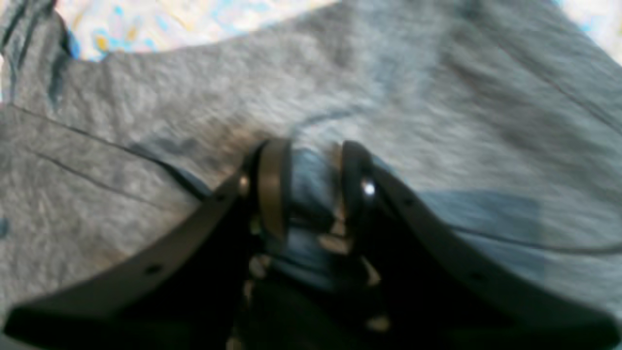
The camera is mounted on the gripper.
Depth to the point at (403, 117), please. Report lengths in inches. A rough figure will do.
Depth: 4in.
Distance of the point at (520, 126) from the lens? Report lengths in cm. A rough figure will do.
Roughly 11cm from the viewpoint.
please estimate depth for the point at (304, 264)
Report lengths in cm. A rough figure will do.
Roughly 10cm from the viewpoint.
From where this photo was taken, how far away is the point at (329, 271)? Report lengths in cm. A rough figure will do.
Roughly 10cm from the viewpoint.
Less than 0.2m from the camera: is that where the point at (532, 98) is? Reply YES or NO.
YES
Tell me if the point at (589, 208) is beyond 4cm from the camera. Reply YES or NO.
YES
